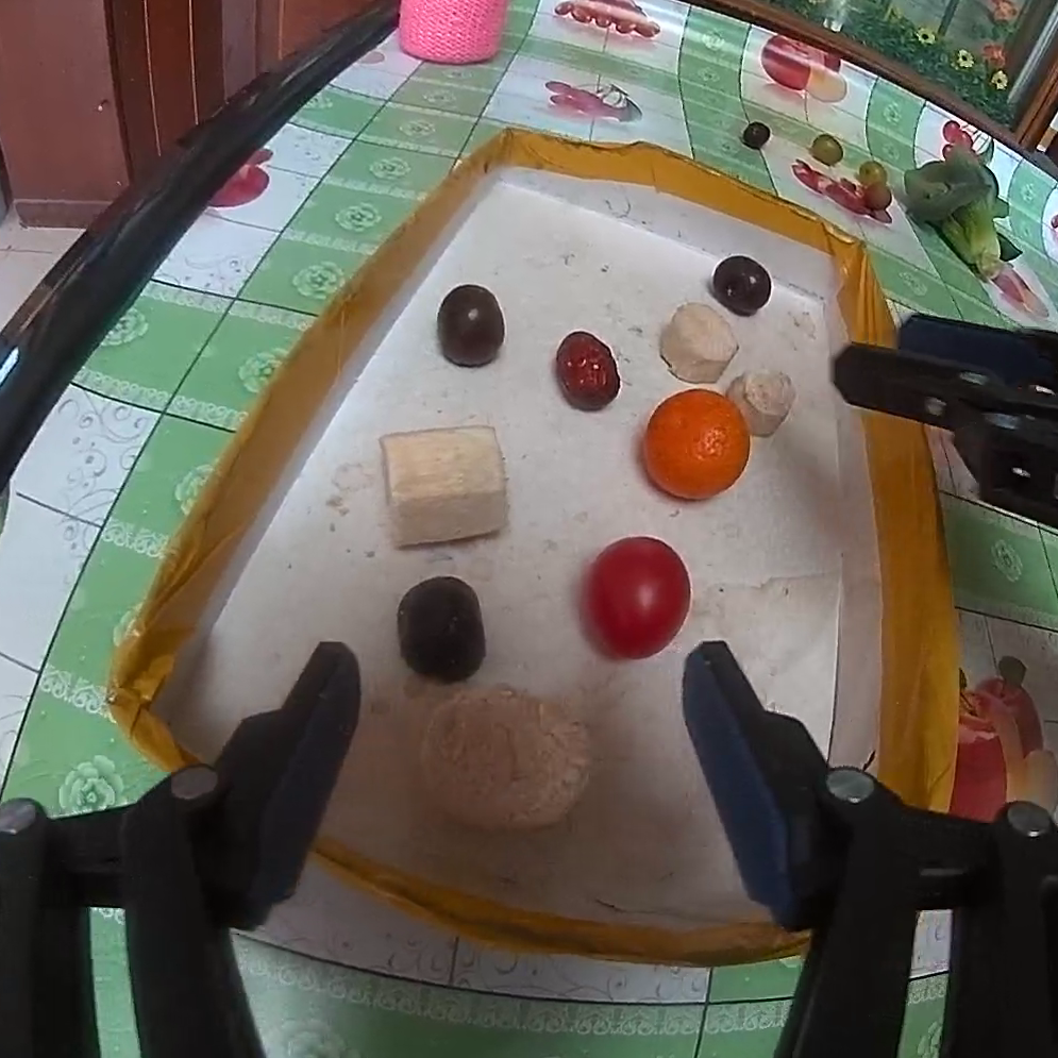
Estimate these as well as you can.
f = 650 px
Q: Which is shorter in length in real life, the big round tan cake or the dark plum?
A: dark plum
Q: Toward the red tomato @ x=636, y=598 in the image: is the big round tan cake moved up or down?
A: up
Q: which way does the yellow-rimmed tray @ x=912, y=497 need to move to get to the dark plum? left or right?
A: left
